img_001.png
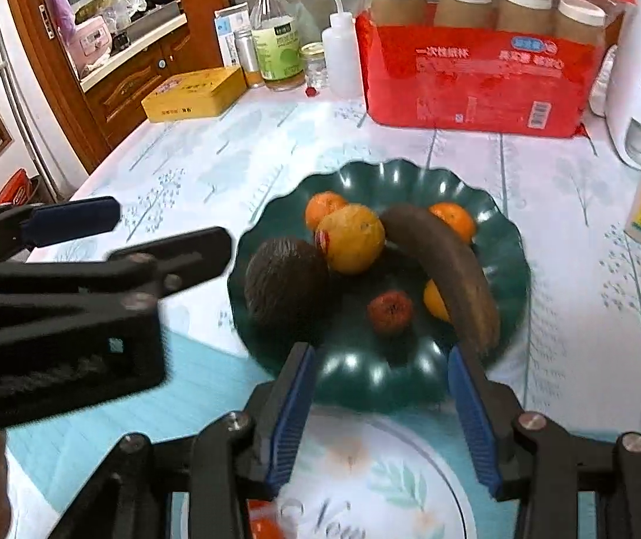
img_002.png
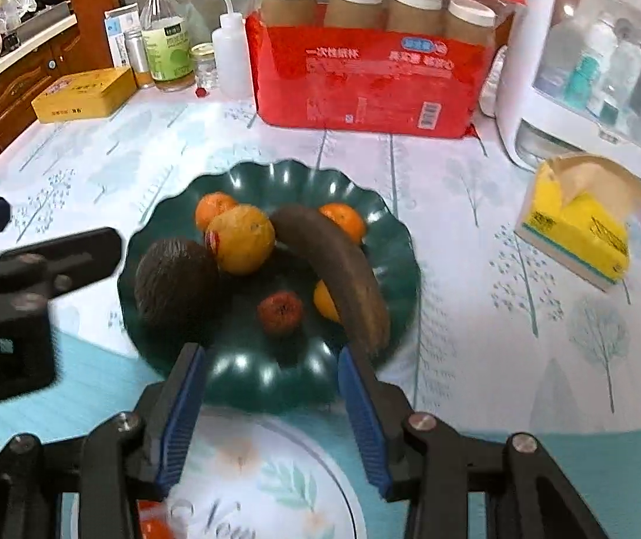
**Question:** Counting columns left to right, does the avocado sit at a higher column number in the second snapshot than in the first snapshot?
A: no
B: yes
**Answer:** A

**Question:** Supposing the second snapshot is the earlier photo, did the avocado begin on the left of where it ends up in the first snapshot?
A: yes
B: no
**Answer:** A

